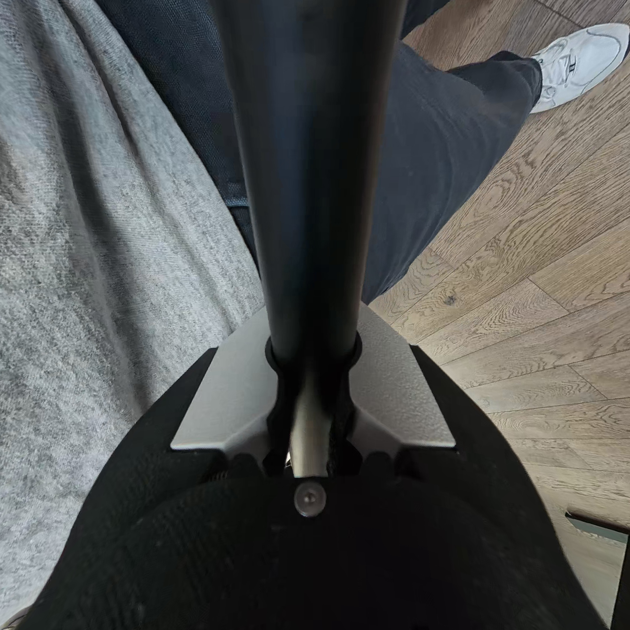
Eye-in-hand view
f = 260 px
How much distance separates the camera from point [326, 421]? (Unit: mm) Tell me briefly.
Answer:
98 mm, roughly.
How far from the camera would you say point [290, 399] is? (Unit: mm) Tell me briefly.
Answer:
About 94 mm from the camera.
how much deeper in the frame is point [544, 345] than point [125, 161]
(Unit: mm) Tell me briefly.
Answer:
Around 839 mm deeper.
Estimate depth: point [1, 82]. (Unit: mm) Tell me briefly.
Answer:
Maybe 76 mm.
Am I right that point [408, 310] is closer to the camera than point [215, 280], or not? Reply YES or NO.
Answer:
NO
